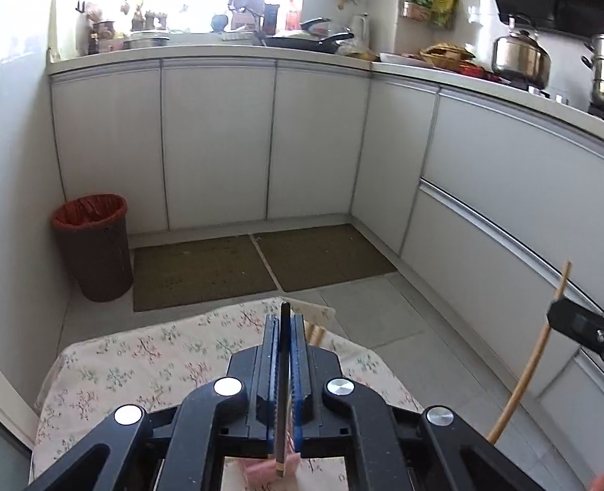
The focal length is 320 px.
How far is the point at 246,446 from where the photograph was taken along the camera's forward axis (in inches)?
2.57

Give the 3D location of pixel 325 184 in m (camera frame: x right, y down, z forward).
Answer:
(0.100, -0.258, 1.346)

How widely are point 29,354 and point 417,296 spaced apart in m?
1.253

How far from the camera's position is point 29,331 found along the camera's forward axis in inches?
21.92

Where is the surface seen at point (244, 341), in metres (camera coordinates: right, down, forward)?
(-0.101, 0.169, 0.537)

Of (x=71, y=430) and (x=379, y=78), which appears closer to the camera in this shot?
(x=71, y=430)

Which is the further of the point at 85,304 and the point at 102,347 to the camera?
the point at 85,304

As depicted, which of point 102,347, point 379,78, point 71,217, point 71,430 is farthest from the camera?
point 379,78

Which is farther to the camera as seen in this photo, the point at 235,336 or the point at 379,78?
the point at 379,78

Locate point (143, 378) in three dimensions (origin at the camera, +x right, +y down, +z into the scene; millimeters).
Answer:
(-255, 217, 440)

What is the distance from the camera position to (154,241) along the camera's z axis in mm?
1184

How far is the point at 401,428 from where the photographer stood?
0.069m

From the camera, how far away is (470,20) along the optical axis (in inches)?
44.03

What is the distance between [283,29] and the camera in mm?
1398

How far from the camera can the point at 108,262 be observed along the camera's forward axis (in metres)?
0.864

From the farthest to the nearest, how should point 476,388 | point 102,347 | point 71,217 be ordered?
point 71,217 > point 476,388 > point 102,347

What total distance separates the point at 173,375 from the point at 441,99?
1.008 meters

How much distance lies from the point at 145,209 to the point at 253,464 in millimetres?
1041

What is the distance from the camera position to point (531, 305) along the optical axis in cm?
66.0

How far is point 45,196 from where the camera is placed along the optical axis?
0.745 m

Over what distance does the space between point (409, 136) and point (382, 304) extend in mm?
594

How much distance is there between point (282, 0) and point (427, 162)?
1221 millimetres

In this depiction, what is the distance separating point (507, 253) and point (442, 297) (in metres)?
0.344
